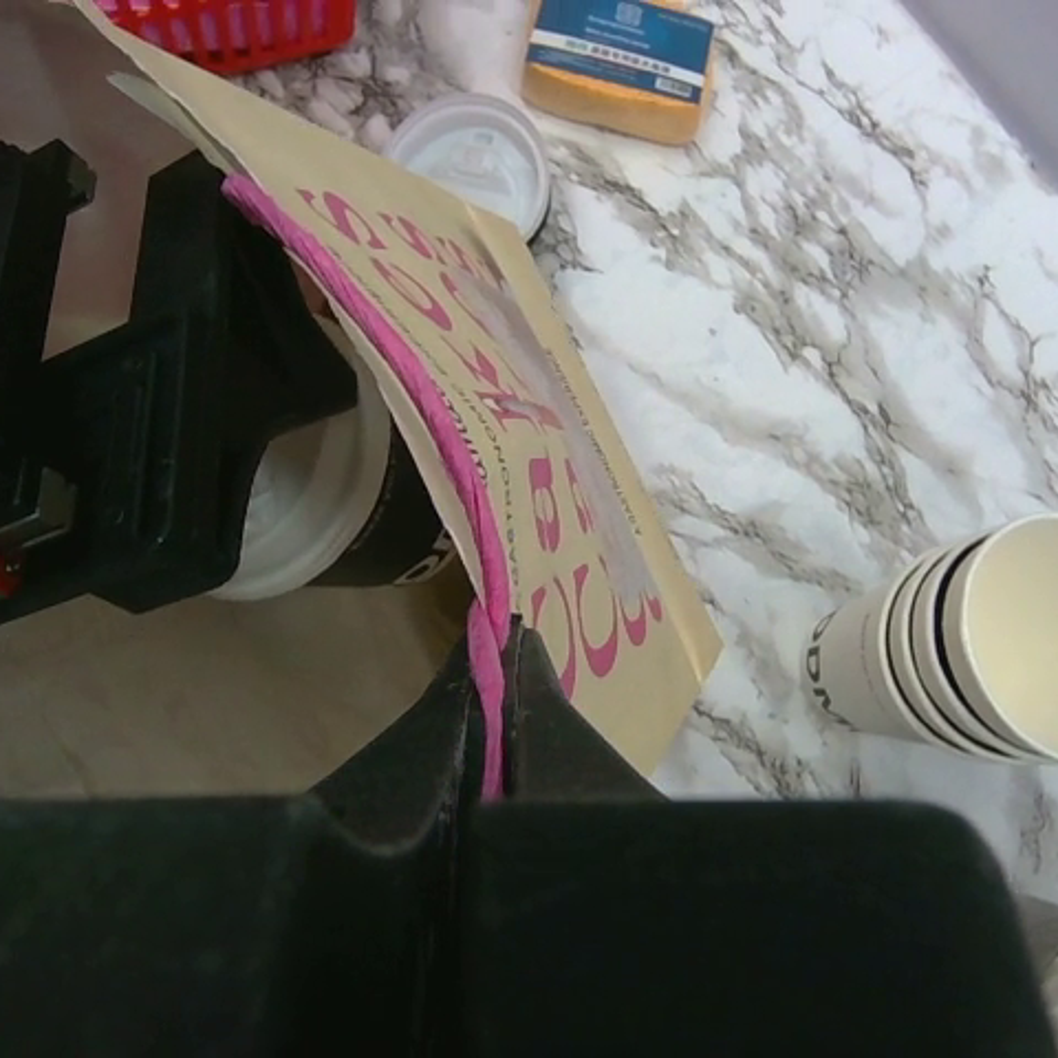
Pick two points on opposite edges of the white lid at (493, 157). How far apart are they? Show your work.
Actual span ≈ 8.5 cm
Opposite edges: (415, 110), (549, 190)
Span in the image = √((549 − 415)² + (190 − 110)²) = 156 px
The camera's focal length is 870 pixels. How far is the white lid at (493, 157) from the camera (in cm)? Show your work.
Distance from the camera = focal length × actual span / span in the image = 870 × 8.5 / 156 = 47.4 cm
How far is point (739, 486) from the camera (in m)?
0.472
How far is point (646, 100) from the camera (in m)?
0.480
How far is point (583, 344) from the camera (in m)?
0.476
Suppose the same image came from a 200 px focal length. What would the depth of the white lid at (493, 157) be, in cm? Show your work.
Distance from the camera = focal length × actual span / span in the image = 200 × 8.5 / 156 = 10.9 cm
